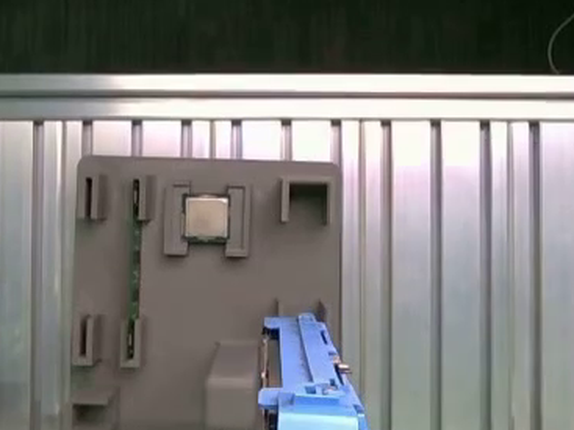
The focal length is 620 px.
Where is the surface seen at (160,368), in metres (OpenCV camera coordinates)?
(-0.099, 0.119, 0.482)

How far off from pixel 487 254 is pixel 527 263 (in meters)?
0.034

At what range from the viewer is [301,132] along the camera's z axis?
19.36 inches

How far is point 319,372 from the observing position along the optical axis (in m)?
0.174

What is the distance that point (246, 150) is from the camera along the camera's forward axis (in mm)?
489

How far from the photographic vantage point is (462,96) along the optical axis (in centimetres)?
49.7

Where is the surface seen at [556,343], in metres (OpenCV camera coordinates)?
(0.215, 0.102, 0.500)

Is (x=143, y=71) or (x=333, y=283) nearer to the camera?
(x=333, y=283)

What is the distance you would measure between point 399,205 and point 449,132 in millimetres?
71

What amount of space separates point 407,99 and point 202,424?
30.3cm

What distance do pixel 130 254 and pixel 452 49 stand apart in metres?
1.032

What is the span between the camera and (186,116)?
48.7cm

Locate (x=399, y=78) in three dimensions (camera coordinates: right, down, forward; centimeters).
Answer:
(9.0, -10.9, 49.3)

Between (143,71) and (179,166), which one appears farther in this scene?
(143,71)

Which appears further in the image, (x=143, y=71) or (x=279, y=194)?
(x=143, y=71)

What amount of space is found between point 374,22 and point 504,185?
0.894 m

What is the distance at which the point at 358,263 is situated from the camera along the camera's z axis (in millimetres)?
494

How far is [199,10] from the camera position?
4.239 ft

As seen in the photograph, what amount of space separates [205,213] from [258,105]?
0.316 feet

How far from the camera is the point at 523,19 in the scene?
131.8cm

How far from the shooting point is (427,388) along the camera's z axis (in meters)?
0.497
